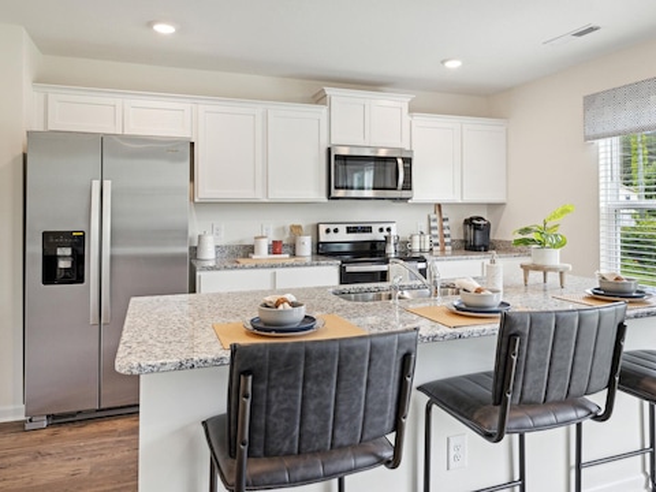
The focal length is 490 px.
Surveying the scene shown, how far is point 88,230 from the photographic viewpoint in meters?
3.11

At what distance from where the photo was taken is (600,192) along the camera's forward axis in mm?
3727

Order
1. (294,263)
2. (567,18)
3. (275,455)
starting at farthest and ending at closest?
(294,263), (567,18), (275,455)

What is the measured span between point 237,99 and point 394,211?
5.79 ft

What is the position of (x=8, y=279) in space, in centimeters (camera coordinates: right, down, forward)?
(-200, 21, 317)

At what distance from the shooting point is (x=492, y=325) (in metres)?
1.60

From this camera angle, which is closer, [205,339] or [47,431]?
[205,339]

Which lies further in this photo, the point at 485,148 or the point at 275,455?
the point at 485,148

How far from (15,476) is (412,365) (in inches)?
89.5

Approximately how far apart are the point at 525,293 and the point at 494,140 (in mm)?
2827

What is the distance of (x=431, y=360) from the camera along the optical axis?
71.4 inches

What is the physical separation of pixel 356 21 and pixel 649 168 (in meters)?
2.29

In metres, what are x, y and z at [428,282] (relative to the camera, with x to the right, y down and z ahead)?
(0.46, 0.16, 2.20)

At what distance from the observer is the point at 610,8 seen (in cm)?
278

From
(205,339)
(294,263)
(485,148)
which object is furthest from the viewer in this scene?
(485,148)

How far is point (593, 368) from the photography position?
1463mm

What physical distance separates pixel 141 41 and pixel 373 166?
6.50 feet

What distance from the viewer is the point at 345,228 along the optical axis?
14.6ft

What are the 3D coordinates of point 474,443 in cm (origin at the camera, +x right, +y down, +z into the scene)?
(57, 77, 187)

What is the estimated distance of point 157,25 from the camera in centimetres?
310

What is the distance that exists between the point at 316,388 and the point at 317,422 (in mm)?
92

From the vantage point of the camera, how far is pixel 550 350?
138 centimetres

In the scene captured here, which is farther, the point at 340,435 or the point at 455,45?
the point at 455,45
